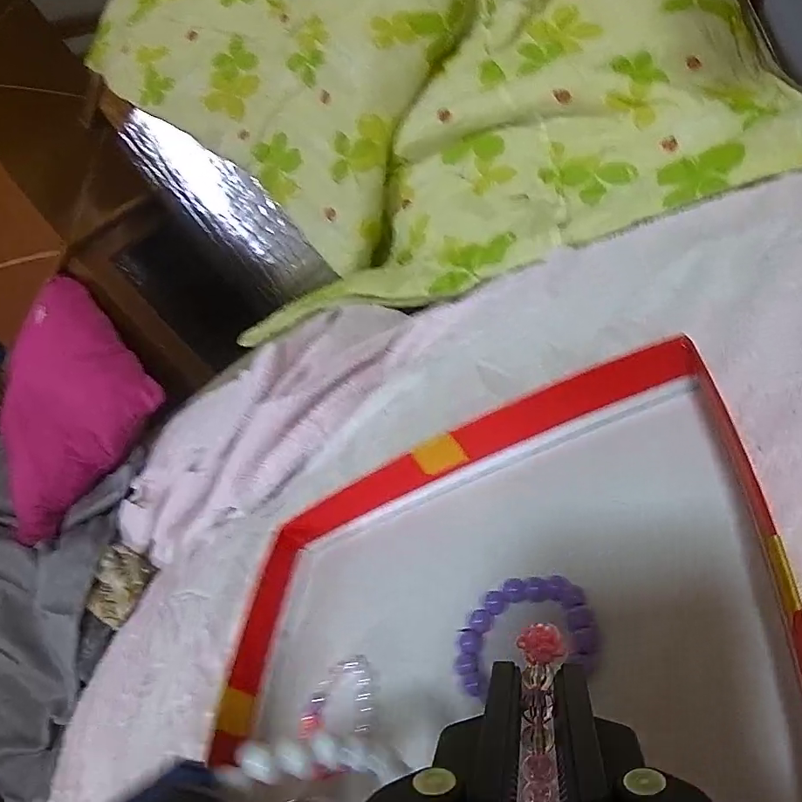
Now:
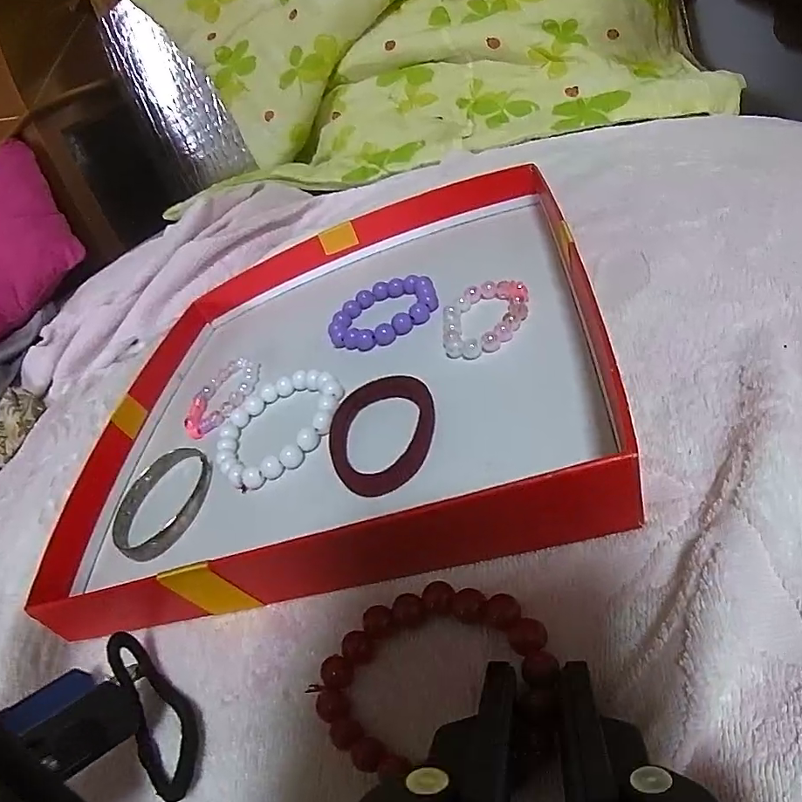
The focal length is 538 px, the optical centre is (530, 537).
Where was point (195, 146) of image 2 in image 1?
[260, 251]
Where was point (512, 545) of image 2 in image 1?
out of view
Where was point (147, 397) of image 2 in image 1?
[251, 675]
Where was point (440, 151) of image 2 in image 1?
[536, 247]
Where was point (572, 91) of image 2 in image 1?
[669, 143]
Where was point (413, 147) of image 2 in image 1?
[503, 241]
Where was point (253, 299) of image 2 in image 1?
[352, 522]
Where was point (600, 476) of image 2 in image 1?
out of view
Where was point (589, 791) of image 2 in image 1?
on the gripper
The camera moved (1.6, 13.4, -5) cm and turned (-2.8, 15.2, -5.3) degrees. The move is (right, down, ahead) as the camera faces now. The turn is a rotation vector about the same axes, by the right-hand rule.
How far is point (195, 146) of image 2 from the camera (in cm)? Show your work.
In image 1: (260, 251)
Lens distortion: too large to triangulate
Depth ≈ 66.1 cm
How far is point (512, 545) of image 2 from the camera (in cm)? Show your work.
In image 1: out of view, so can't triangulate
Depth ≈ 14.5 cm
